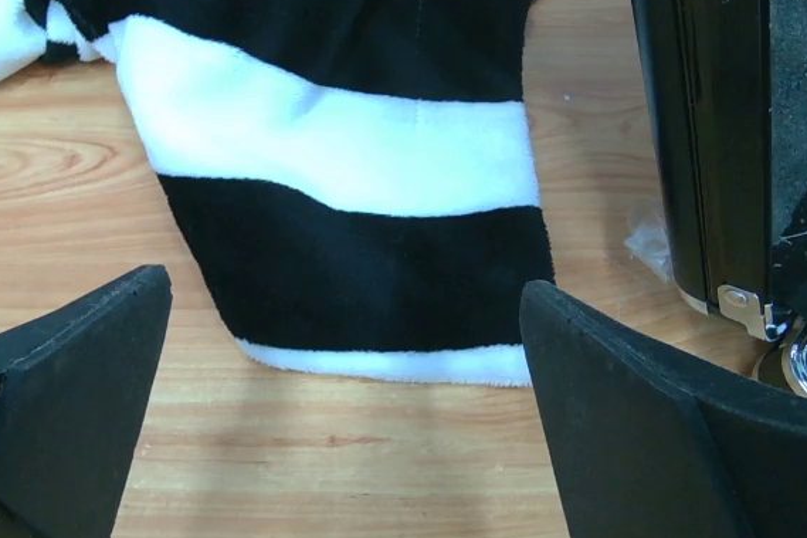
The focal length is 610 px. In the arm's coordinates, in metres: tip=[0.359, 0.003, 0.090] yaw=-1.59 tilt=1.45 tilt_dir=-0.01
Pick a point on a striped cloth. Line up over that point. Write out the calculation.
Striped cloth: pixel (345, 121)
Where the gripper would land: (366, 378)
Error right in the picture ≈ -0.007 m
Error up in the picture ≈ 0.100 m
Picture right, in the arm's axes = (cos(yaw), sin(yaw)) = (cos(-1.59), sin(-1.59)) = (-0.019, -1.000)
Picture up, in the arm's axes = (-sin(yaw), cos(yaw)) = (1.000, -0.019)
Move = error right × picture right + error up × picture up = -0.007 × (-0.019, -1.000) + 0.100 × (1.000, -0.019) = (0.100, 0.005) m
New position = tip + move = (0.359, 0.003) + (0.100, 0.005) = (0.459, 0.008) m
Length of the move = √(0.100² + 0.005²) = 0.100 m
Already lined up (within 0.02 m)? 0.100 ≥ 0.02, so no
